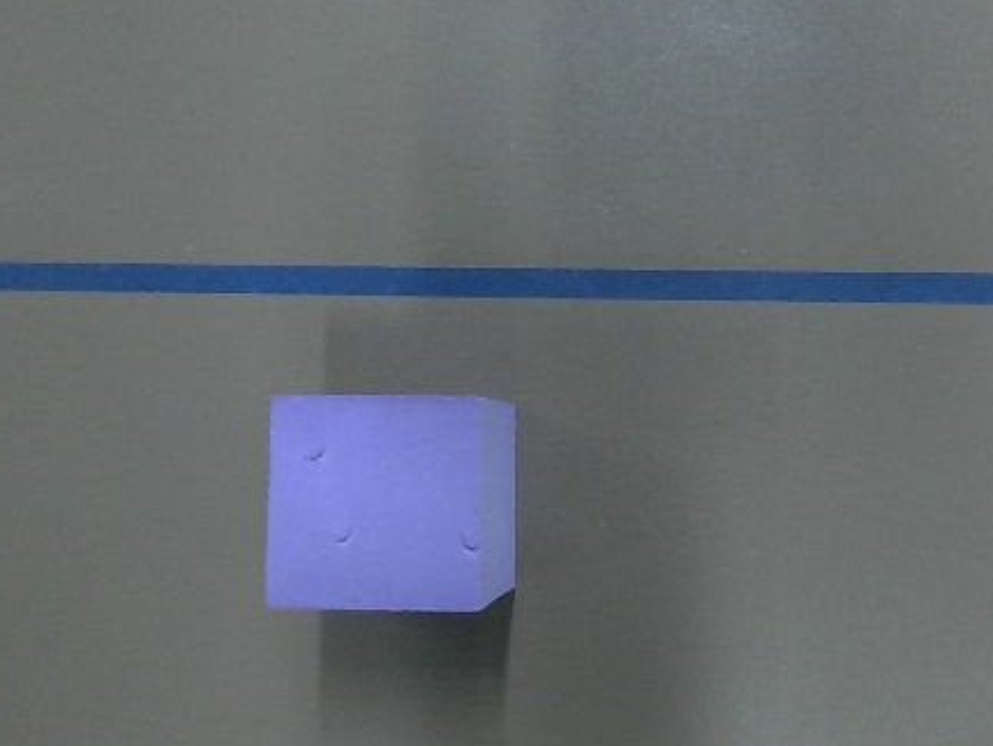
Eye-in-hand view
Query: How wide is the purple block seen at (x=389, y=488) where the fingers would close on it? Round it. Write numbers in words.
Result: three inches
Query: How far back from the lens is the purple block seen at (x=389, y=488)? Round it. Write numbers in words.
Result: twelve inches
